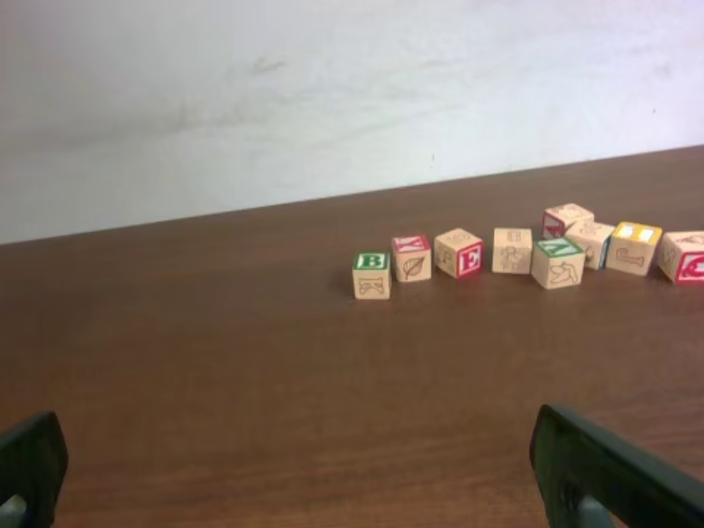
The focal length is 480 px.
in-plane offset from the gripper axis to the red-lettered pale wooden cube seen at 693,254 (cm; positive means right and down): 30, 8
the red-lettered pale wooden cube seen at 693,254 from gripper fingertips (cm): 40
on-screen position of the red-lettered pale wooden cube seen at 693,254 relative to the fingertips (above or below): above
